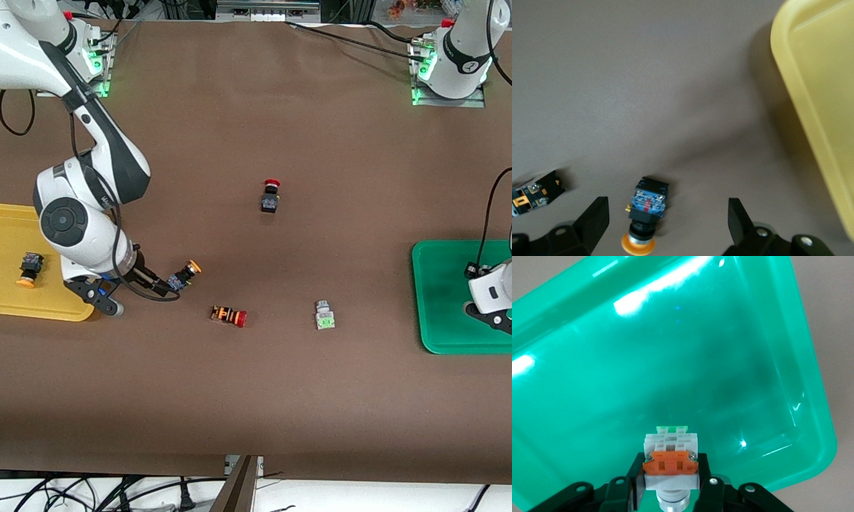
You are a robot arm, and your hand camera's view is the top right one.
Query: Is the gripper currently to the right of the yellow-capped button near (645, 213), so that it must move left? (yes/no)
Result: yes
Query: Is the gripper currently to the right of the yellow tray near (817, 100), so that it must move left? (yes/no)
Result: no
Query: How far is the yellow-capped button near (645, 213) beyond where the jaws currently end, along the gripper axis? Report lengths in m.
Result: 0.048
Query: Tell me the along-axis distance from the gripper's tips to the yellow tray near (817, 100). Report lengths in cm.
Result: 5.4
